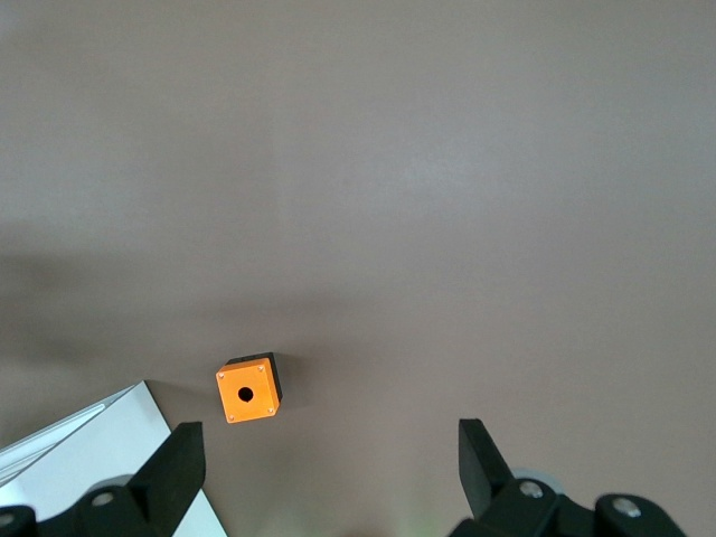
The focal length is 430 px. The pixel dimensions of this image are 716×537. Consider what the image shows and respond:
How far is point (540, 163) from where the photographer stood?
637 mm

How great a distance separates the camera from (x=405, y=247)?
0.655 meters

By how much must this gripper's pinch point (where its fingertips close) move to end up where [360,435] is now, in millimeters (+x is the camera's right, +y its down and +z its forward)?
(11, 205, 527)

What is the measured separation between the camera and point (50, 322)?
676mm

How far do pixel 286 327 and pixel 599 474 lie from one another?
556 mm

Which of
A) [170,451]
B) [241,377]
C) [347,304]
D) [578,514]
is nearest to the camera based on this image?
[578,514]

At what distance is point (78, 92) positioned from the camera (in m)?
0.635

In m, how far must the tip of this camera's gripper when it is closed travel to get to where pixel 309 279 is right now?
0.505

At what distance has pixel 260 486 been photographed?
2.308ft

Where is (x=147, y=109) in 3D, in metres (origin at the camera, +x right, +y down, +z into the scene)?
(-0.316, -0.239, 0.636)

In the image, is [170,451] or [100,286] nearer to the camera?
[170,451]

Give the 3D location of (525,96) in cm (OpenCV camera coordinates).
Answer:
(24.0, -25.3, 62.6)

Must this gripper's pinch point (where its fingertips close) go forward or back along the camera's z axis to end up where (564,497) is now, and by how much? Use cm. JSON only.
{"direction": "back", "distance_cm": 5.7}

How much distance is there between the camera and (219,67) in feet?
2.060

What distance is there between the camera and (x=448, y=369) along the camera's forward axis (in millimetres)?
676

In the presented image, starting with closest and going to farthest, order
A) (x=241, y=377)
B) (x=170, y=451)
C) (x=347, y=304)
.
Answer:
(x=170, y=451) < (x=241, y=377) < (x=347, y=304)

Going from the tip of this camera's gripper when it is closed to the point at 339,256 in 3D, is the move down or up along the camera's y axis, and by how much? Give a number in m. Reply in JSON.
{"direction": "up", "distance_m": 0.080}

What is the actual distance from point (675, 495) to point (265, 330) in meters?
0.710

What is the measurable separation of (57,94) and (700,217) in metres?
0.976

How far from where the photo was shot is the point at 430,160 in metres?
0.639

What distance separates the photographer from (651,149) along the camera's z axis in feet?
2.074

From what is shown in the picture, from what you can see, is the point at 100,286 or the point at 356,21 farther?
the point at 100,286

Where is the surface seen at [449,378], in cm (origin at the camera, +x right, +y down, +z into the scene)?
(13.9, 17.0, 67.8)

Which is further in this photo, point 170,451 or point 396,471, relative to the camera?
point 396,471

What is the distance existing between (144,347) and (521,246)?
23.80 inches

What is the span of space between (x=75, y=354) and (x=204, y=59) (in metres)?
0.497

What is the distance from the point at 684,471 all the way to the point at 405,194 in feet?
2.071
